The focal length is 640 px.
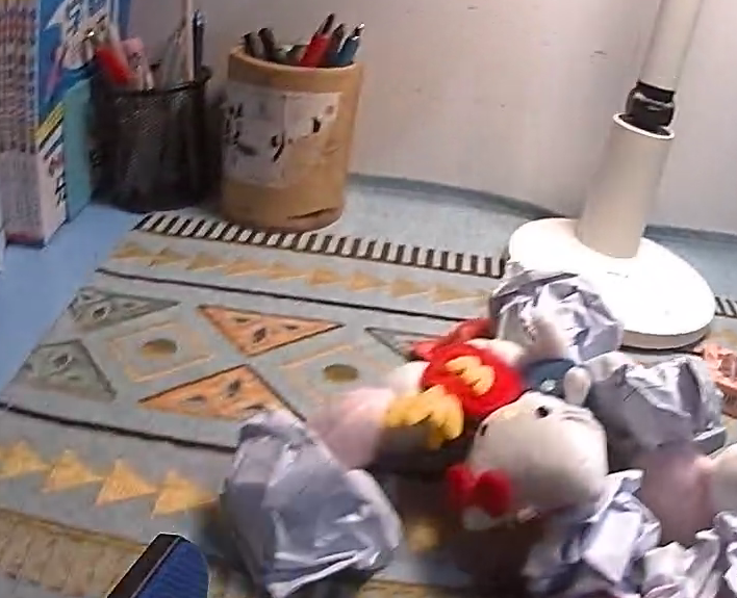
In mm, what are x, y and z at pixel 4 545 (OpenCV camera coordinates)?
(-152, 94, 217)

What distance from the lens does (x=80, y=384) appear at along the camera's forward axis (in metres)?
0.303

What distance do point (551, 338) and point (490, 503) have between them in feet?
0.254

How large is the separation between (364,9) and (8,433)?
37.6 cm

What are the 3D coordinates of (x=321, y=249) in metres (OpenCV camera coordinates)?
(-0.033, -0.035, 0.442)

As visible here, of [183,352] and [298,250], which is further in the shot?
[298,250]

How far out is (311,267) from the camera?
1.377ft

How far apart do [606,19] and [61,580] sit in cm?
49.3

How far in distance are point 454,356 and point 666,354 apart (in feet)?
0.631

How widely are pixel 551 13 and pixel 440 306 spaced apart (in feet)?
0.805

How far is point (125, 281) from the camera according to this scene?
0.384 metres

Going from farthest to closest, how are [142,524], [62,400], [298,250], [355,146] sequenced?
[355,146], [298,250], [62,400], [142,524]

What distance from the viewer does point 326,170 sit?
44.2cm

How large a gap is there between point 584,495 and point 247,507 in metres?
0.119

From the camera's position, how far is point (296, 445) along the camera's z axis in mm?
225

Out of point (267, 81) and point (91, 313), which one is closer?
point (91, 313)

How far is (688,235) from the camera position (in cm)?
51.7

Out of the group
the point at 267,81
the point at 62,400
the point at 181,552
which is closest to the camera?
the point at 181,552

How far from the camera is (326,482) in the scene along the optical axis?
0.212 metres

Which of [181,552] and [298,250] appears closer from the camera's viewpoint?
[181,552]

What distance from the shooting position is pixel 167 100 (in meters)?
0.433

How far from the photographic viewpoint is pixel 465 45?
462 millimetres

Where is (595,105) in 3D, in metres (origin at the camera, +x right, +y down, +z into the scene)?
(0.176, -0.158, 0.472)
